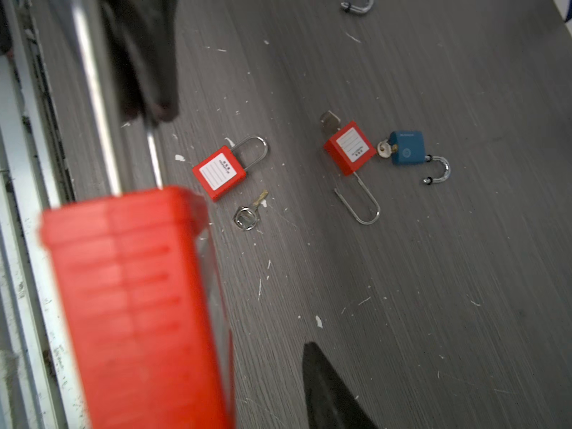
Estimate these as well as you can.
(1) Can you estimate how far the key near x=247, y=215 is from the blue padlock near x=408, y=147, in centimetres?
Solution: It comes to 20.7 centimetres.
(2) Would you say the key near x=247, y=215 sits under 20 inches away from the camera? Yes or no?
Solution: yes
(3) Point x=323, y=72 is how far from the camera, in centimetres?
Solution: It's about 31.7 centimetres away.
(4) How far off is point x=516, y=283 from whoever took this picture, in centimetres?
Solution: It's about 33.3 centimetres away.
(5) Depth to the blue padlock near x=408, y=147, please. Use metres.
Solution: Looks like 0.310 metres.
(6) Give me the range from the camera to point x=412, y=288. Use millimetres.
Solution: The depth is 300 millimetres.
